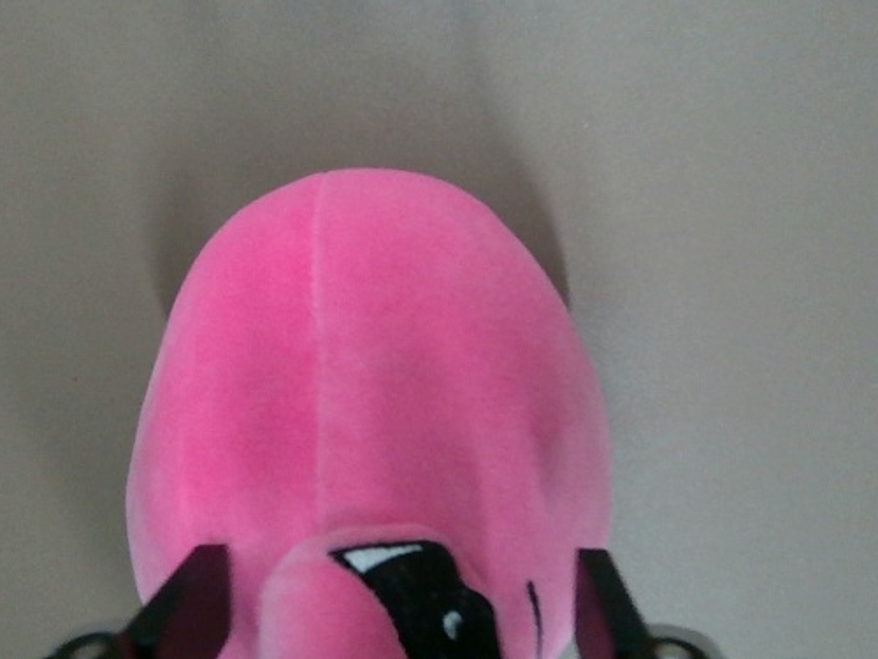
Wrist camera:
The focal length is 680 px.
the toy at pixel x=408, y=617 side-to-side offset relative to the gripper (centimeters; positive means right): 0.3
